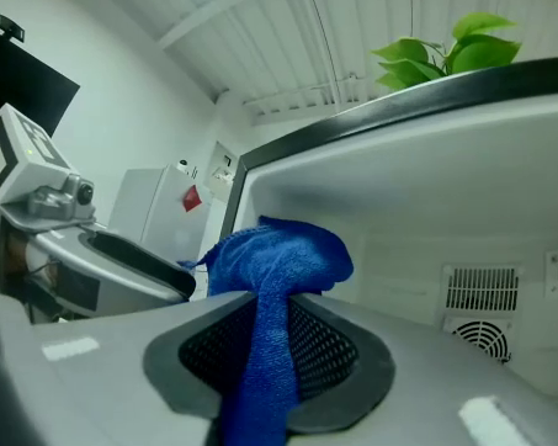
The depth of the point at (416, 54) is 5.4 in.
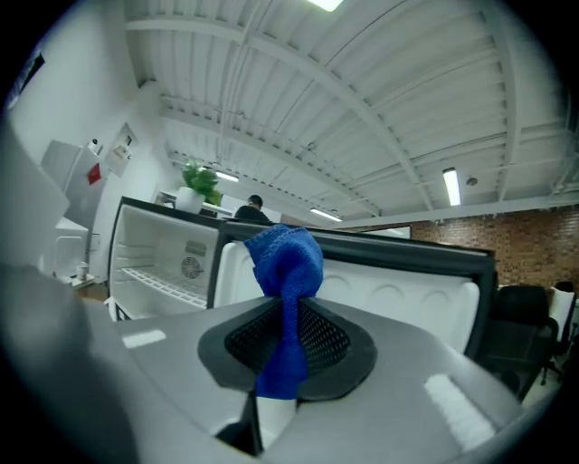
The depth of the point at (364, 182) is 102.5 in.
